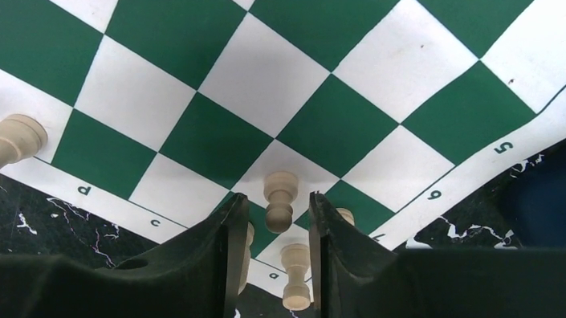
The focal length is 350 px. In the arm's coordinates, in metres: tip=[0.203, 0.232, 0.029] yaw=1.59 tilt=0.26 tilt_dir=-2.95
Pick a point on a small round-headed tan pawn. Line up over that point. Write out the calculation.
Small round-headed tan pawn: pixel (280, 190)
Going straight down, the gripper lands at: (276, 201)
Offset right in the image ≈ 0.001 m
Offset up in the image ≈ -0.001 m
Image right, in the arm's axes = (cos(yaw), sin(yaw)) = (cos(1.59), sin(1.59)) = (-0.019, 1.000)
Image up, in the arm's axes = (-sin(yaw), cos(yaw)) = (-1.000, -0.019)
Move = offset right * image right + offset up * image up = 0.001 * (-0.019, 1.000) + (-0.001) * (-1.000, -0.019) = (0.001, 0.001) m
Goal = tip + move = (0.203, 0.232) + (0.001, 0.001) = (0.204, 0.233) m
Distance to move = sqrt(0.001^2 + 0.001^2) = 0.001 m
Already lined up (within 0.02 m)? 0.001 < 0.02, so yes
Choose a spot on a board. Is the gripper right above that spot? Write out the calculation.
Board: pixel (384, 78)
Going straight down, the gripper lands at: (276, 201)
Offset right in the image ≈ 0.041 m
Offset up in the image ≈ 0.049 m
Image right, in the arm's axes = (cos(yaw), sin(yaw)) = (cos(1.59), sin(1.59)) = (-0.019, 1.000)
Image up, in the arm's axes = (-sin(yaw), cos(yaw)) = (-1.000, -0.019)
Move = offset right * image right + offset up * image up = 0.041 * (-0.019, 1.000) + 0.049 * (-1.000, -0.019) = (-0.050, 0.040) m
Goal = tip + move = (0.203, 0.232) + (-0.050, 0.040) = (0.153, 0.272) m
Distance to move = sqrt((-0.050)^2 + 0.040^2) = 0.064 m
Lined up (within 0.02 m)? 0.064 >= 0.02, so no
